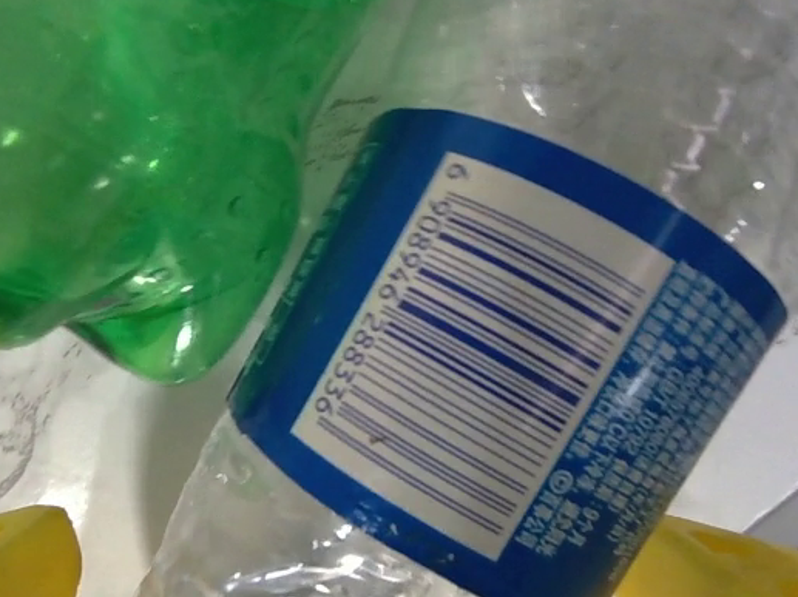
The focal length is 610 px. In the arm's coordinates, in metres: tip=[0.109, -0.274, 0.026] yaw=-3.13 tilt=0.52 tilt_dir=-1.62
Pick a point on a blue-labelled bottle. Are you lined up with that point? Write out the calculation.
Blue-labelled bottle: at (511, 387)
Going straight down, the gripper lands at: (345, 541)
Offset right in the image ≈ 0.015 m
Offset up in the image ≈ 0.026 m
Image right, in the arm's axes = (cos(yaw), sin(yaw)) = (cos(-3.13), sin(-3.13)) = (-1.000, -0.012)
Image up, in the arm's axes = (-sin(yaw), cos(yaw)) = (0.012, -1.000)
Move = offset right × image right + offset up × image up = 0.015 × (-1.000, -0.012) + 0.026 × (0.012, -1.000) = (-0.015, -0.026) m
Goal = tip + move = (0.109, -0.274) + (-0.015, -0.026) = (0.094, -0.300) m
Distance to move = √((-0.015)² + (-0.026)²) = 0.030 m
Lined up (within 0.02 m)? 0.030 ≥ 0.02, so no
